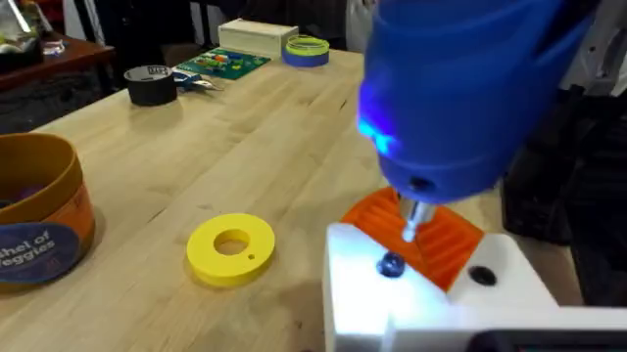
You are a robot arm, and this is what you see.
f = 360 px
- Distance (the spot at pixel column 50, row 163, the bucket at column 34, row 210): 112mm
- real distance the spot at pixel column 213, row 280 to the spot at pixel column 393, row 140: 279mm
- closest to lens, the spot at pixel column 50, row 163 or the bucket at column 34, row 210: The bucket at column 34, row 210
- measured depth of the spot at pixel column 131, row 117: 622mm
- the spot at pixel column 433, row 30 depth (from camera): 87mm
